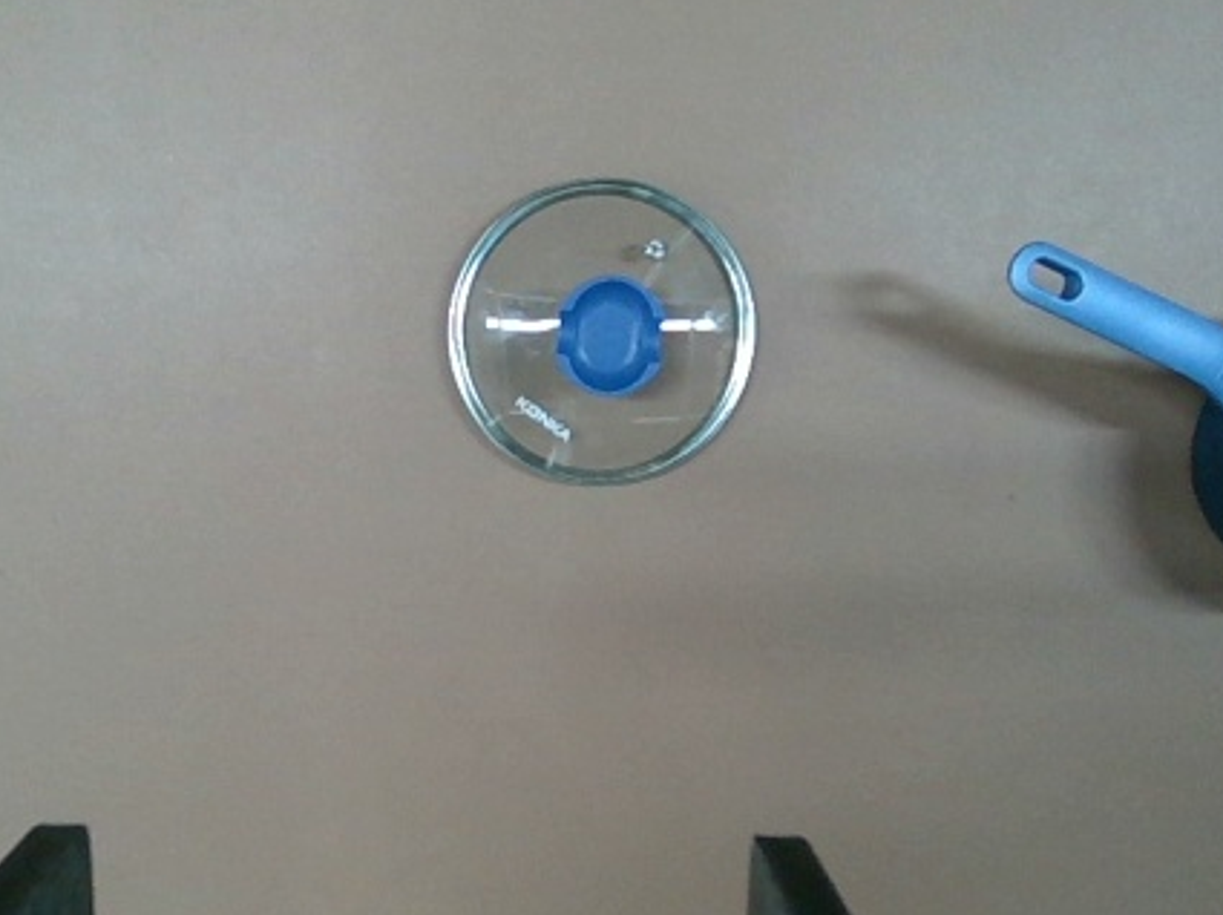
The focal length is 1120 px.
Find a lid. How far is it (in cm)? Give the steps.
Position in the image: (602, 300)
Edges: (450, 330), (752, 330)
Apparent size = 752 − 450 = 302 px
True size ≈ 17.3 cm
Depth = focal length × true size / apparent size = 1120 × 17.3 / 302 = 64.2 cm
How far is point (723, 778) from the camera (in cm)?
67.8
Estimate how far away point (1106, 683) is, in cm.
67.2
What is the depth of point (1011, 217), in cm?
63.4
